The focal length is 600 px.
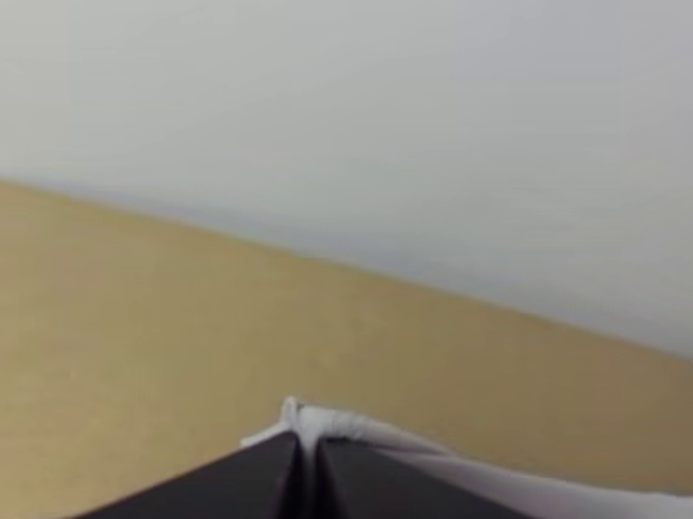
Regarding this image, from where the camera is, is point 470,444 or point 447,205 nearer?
point 470,444

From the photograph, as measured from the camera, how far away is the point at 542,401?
0.47 metres

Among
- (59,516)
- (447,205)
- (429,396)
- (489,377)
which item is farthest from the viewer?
(447,205)

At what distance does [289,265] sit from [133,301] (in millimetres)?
153

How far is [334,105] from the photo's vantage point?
48.8 cm

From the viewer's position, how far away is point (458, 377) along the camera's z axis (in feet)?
1.51

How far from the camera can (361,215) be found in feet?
1.79

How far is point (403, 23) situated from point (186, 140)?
0.21m

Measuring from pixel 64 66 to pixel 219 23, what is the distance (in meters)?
0.14

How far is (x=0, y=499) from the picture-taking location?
0.24 m

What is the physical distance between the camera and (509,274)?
599 millimetres

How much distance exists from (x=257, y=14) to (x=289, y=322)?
245mm

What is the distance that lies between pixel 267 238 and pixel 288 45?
0.18m

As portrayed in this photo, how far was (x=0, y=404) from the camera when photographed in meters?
0.28

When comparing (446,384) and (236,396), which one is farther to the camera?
(446,384)

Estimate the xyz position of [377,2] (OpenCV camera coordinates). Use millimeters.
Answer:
(27, -207, 447)

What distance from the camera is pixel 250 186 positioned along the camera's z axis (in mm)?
517

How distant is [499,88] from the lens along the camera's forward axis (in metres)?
0.50

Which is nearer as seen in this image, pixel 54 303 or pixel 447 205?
pixel 54 303

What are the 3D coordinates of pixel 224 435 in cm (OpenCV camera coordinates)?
(-7.0, 10.2, 33.0)

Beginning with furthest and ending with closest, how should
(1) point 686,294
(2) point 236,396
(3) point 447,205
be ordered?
(1) point 686,294, (3) point 447,205, (2) point 236,396

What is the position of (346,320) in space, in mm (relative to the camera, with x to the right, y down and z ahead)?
(0, 49, 474)

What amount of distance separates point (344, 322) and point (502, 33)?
0.28 metres
